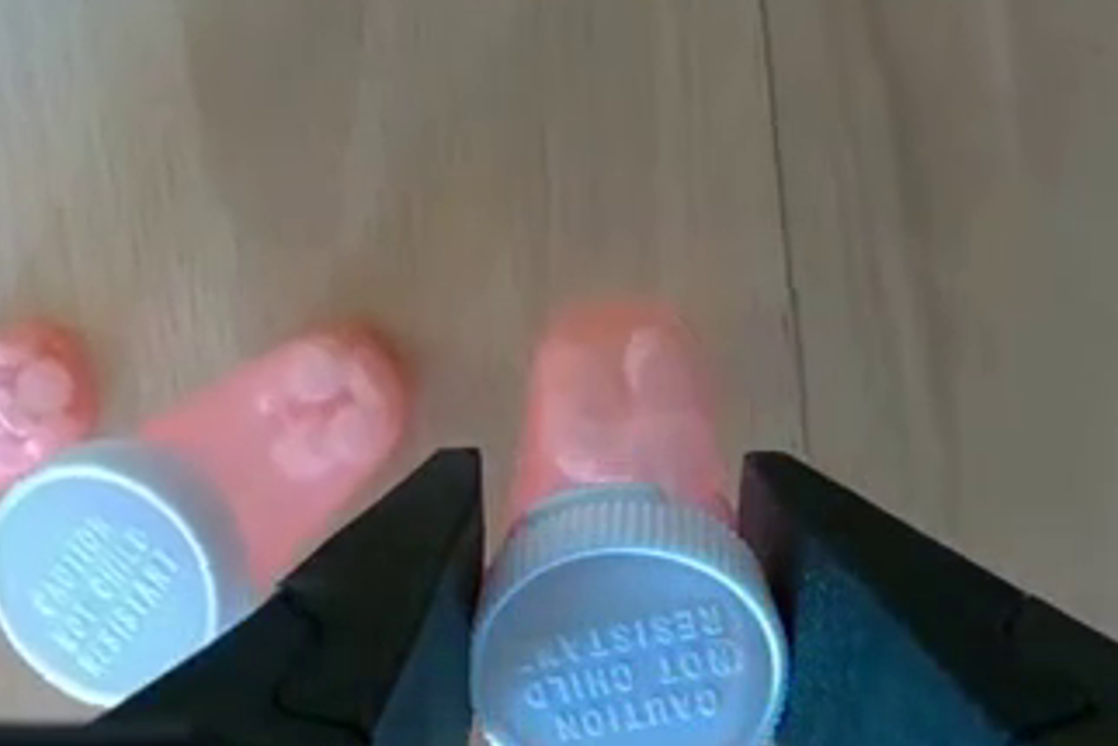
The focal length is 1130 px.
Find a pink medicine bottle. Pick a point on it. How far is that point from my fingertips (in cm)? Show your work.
Where the fingertips would meet: pixel (632, 508), depth ≈ 11.0 cm
Pink medicine bottle: pixel (626, 671), depth ≈ 8.4 cm
Ahead = object depth - fingertip depth = 8.4 - 11.0 = -2.6 cm
Right of the fingertips ≈ -0.3 cm
Down from the fingertips ≈ 0.8 cm
Straight-line distance = sqrt(ahead^2 + right^2 + down^2) = sqrt((-2.6)^2 + (-0.3)^2 + 0.8^2) = 2.7 cm
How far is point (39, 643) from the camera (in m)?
0.117
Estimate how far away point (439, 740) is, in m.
0.076
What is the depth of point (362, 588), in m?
0.075
